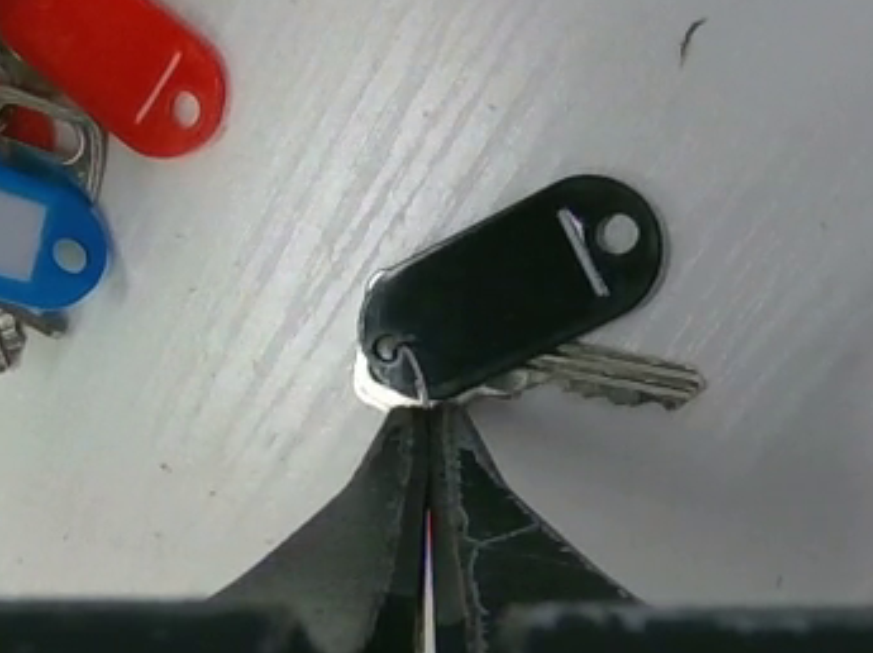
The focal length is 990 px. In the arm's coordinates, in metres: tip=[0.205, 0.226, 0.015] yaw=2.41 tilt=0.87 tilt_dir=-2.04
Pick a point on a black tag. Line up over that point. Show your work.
Black tag: at (552, 269)
Going straight down, the gripper lands at: (444, 416)
Offset right in the image: about 0.017 m
Offset up in the image: about 0.022 m
Image right, in the arm's axes = (cos(yaw), sin(yaw)) = (cos(2.41), sin(2.41)) = (-0.744, 0.668)
Image up, in the arm's axes = (-sin(yaw), cos(yaw)) = (-0.668, -0.744)
Move = offset right * image right + offset up * image up = 0.017 * (-0.744, 0.668) + 0.022 * (-0.668, -0.744) = (-0.027, -0.005) m
Target = tip + move = (0.205, 0.226) + (-0.027, -0.005) = (0.178, 0.221) m
Length of the move = sqrt((-0.027)^2 + (-0.005)^2) = 0.027 m
Lined up before the move (within 0.02 m)? 0.027 >= 0.02, so no
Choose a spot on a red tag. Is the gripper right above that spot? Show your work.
Red tag: at (69, 16)
Going straight down, the gripper lands at: (444, 416)
Offset right in the image: about -0.064 m
Offset up in the image: about 0.065 m
Image right, in the arm's axes = (cos(yaw), sin(yaw)) = (cos(2.41), sin(2.41)) = (-0.744, 0.668)
Image up, in the arm's axes = (-sin(yaw), cos(yaw)) = (-0.668, -0.744)
Move = offset right * image right + offset up * image up = -0.064 * (-0.744, 0.668) + 0.065 * (-0.668, -0.744) = (0.004, -0.091) m
Target = tip + move = (0.205, 0.226) + (0.004, -0.091) = (0.209, 0.135) m
Length of the move = sqrt(0.004^2 + (-0.091)^2) = 0.091 m
Lined up (within 0.02 m)? 0.091 >= 0.02, so no
